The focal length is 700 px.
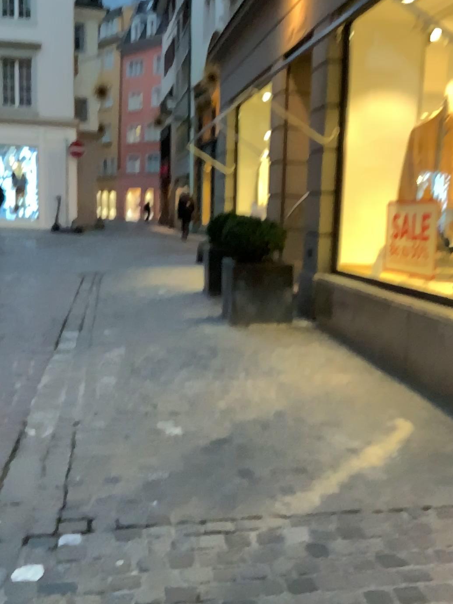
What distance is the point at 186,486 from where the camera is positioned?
9.95ft

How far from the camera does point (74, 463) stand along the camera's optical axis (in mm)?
3281

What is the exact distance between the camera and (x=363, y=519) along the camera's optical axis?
2.72 metres

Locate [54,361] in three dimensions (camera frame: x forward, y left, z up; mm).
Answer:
(5024, 1225, -426)

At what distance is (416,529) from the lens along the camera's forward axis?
263 centimetres

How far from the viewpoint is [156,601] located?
2154 mm

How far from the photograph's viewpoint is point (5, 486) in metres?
3.01

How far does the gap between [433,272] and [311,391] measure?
1.18 metres

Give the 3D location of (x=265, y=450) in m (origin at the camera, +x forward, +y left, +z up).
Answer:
(3.47, -0.19, -0.74)

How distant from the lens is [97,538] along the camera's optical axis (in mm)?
2548

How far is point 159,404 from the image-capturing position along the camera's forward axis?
4.20 metres

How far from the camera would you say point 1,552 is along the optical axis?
2443 millimetres

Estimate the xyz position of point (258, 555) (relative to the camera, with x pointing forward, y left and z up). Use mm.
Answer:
(2435, -112, -887)
